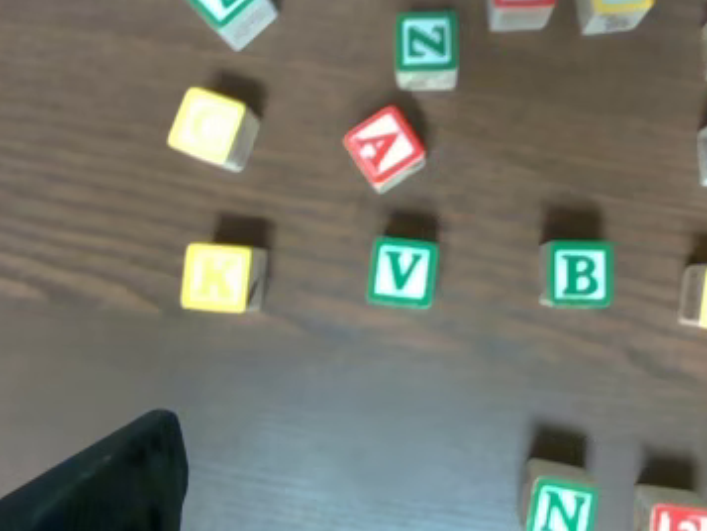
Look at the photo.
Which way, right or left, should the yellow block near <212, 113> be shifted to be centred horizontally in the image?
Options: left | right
right
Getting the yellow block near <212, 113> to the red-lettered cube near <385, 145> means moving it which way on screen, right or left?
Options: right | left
right
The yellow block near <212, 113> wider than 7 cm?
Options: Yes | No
No
